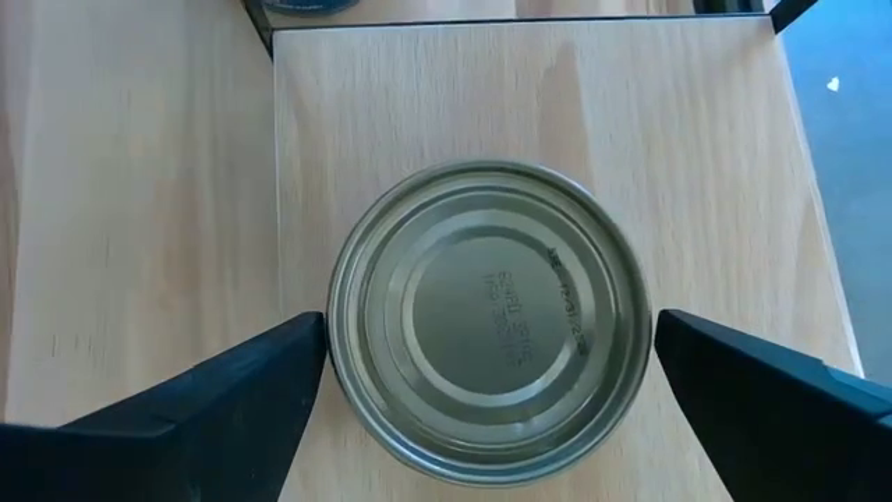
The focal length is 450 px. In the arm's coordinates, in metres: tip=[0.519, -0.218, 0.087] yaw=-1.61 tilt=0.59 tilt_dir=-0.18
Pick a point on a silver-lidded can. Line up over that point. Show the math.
Silver-lidded can: pixel (489, 321)
Spot straight below the gripper: (497, 328)
Error right in the picture ≈ -0.001 m
Error up in the picture ≈ 0.002 m
Picture right, in the arm's axes = (cos(yaw), sin(yaw)) = (cos(-1.61), sin(-1.61)) = (-0.039, -0.999)
Picture up, in the arm's axes = (-sin(yaw), cos(yaw)) = (0.999, -0.039)
Move = error right · picture right + error up · picture up = -0.001 · (-0.039, -0.999) + 0.002 · (0.999, -0.039) = (0.002, 0.001) m
Target = tip + move = (0.519, -0.218) + (0.002, 0.001) = (0.521, -0.217) m
Distance to move = √(0.002² + 0.001²) = 0.002 m
Lined up before the move (within 0.02 m)? 0.002 < 0.02, so yes
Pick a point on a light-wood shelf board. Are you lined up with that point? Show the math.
Light-wood shelf board: pixel (169, 209)
Spot straight below the gripper: (497, 328)
Error right in the picture ≈ -0.125 m
Error up in the picture ≈ 0.053 m
Picture right, in the arm's axes = (cos(yaw), sin(yaw)) = (cos(-1.61), sin(-1.61)) = (-0.039, -0.999)
Picture up, in the arm's axes = (-sin(yaw), cos(yaw)) = (0.999, -0.039)
Move = error right · picture right + error up · picture up = -0.125 · (-0.039, -0.999) + 0.053 · (0.999, -0.039) = (0.058, 0.123) m
Target = tip + move = (0.519, -0.218) + (0.058, 0.123) = (0.577, -0.095) m
Distance to move = √(0.058² + 0.123²) = 0.136 m
Lined up (within 0.02 m)? 0.136 ≥ 0.02, so no
